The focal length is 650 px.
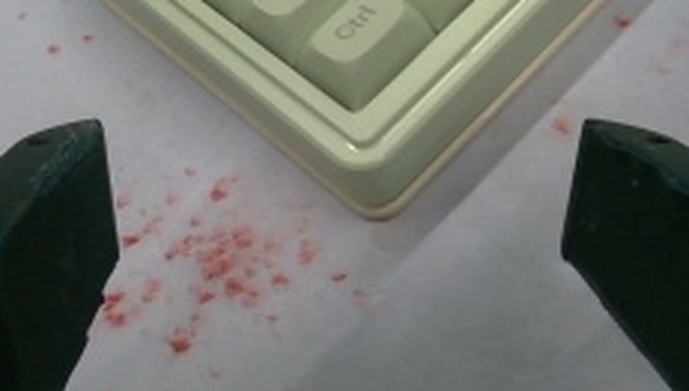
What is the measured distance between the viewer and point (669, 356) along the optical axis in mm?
85

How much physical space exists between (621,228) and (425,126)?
4.3 cm

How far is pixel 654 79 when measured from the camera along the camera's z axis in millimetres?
136

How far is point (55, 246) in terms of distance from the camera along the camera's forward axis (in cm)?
8.2

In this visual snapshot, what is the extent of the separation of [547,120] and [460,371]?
0.182 feet

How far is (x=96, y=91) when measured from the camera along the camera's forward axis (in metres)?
0.18

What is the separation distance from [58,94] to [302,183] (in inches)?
3.32

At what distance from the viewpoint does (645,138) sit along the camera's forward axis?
0.10 metres

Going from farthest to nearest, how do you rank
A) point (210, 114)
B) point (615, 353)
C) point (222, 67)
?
point (210, 114), point (222, 67), point (615, 353)

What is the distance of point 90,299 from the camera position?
9.2cm

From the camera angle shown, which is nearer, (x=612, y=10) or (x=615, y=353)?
(x=615, y=353)

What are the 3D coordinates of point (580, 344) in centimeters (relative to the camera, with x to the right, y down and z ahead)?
(4.2, 2.7, 11.6)

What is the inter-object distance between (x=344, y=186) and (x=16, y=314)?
0.235 ft

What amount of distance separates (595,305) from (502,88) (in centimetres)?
4.8

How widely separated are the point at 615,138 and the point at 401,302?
52 millimetres

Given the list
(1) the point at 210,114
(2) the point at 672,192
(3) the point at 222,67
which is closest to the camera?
(2) the point at 672,192

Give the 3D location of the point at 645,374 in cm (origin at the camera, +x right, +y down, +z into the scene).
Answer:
(5.1, 3.0, 11.1)

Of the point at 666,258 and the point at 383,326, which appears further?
the point at 383,326

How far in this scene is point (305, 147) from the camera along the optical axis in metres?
0.13

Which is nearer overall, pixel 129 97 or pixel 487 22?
pixel 487 22

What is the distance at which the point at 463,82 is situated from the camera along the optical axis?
0.12m

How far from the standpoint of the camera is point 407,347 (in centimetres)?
12.3

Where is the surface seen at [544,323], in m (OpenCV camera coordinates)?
(0.036, 0.023, 0.119)
